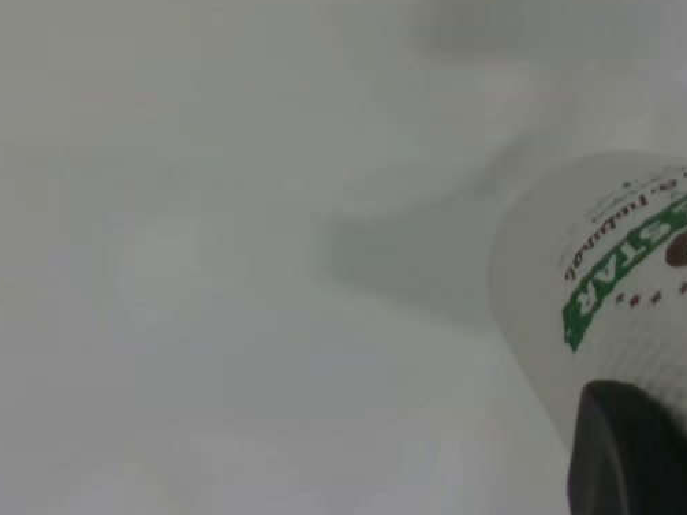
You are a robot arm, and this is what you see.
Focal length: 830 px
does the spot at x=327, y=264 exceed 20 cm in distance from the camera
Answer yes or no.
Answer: yes
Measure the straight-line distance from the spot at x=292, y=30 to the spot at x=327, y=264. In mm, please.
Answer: 85 mm
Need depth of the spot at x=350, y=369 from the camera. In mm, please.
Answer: 314 mm
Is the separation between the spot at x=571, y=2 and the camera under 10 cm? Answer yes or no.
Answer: no
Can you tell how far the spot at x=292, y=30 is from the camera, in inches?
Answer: 11.7 in
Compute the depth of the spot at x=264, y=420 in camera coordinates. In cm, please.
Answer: 32.5 cm
